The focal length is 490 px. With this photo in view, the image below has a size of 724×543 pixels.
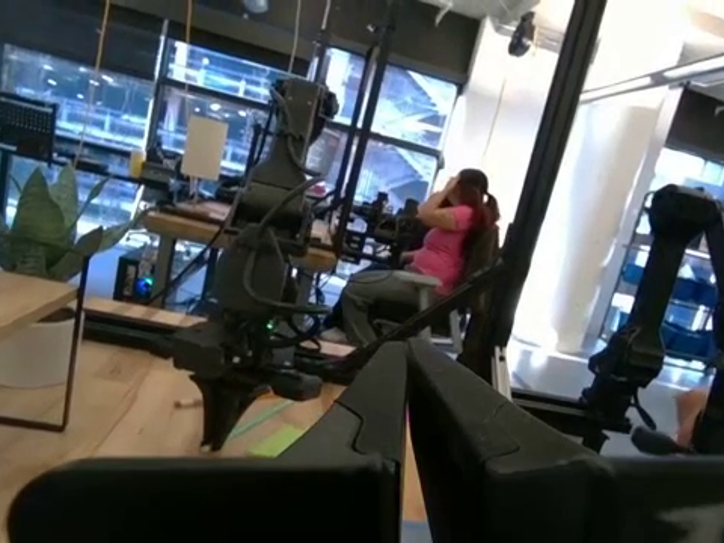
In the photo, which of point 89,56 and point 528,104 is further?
point 528,104

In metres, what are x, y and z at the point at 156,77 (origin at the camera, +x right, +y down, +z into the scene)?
(-1.537, -1.444, 3.623)

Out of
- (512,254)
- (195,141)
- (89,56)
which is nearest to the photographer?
(512,254)

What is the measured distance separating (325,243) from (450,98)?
2.802 meters

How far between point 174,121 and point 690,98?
4.353m

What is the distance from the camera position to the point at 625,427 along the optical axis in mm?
860

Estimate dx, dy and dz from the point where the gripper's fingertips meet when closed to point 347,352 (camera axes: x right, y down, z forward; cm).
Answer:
(-3.5, 12.2, 74.8)

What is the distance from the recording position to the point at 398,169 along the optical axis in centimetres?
437.6

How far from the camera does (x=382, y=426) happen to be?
66mm

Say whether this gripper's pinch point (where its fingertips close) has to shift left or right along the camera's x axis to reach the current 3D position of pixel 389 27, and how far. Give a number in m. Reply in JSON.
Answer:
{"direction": "right", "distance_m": 0.119}

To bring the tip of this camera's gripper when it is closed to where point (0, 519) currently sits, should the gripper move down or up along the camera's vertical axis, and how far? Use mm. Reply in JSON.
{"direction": "down", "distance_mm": 166}

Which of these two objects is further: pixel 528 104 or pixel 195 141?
pixel 528 104

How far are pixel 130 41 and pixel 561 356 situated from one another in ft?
14.258

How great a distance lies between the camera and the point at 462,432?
67 millimetres

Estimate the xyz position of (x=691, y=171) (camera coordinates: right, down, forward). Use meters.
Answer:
(2.933, -0.893, 4.336)

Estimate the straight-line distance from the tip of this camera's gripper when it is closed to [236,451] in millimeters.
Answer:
469

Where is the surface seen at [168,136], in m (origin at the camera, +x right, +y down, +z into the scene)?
(-1.484, -1.031, 3.719)

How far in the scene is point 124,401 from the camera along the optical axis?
0.561 meters

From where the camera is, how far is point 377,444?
2.41 inches

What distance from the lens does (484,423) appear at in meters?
0.067

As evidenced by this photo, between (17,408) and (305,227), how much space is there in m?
0.351

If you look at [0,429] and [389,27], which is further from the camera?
[389,27]

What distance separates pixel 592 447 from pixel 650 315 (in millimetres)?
250

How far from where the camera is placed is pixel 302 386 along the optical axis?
0.481m

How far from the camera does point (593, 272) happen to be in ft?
14.368

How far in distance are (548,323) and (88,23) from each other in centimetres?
446.2

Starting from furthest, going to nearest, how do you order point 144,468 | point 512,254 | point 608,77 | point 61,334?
1. point 608,77
2. point 512,254
3. point 61,334
4. point 144,468
